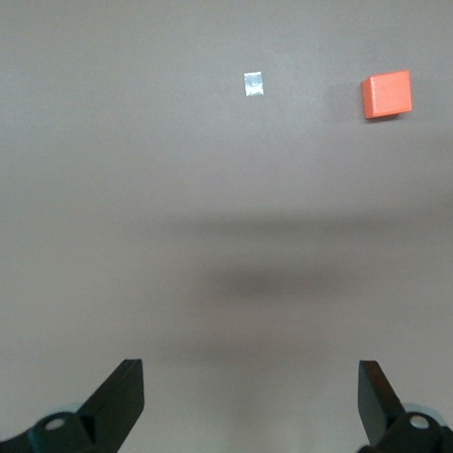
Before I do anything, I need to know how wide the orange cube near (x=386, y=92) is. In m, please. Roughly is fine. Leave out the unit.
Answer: 0.06
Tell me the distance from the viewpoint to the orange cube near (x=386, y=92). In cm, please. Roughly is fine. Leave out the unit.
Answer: 46
